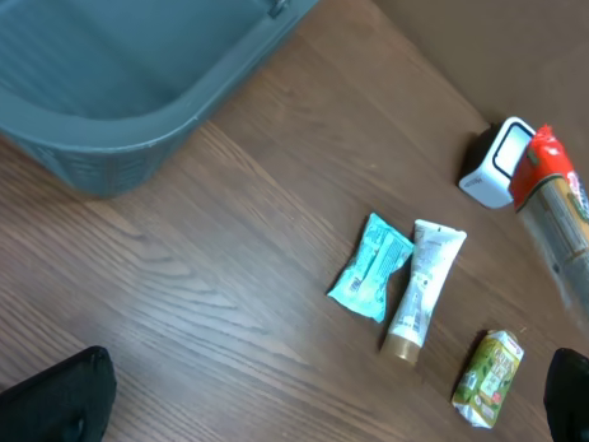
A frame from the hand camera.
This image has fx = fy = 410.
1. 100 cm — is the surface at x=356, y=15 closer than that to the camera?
Yes.
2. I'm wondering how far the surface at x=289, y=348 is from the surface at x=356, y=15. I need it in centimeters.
51.5 cm.
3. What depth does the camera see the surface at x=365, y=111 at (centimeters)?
62.0 cm.
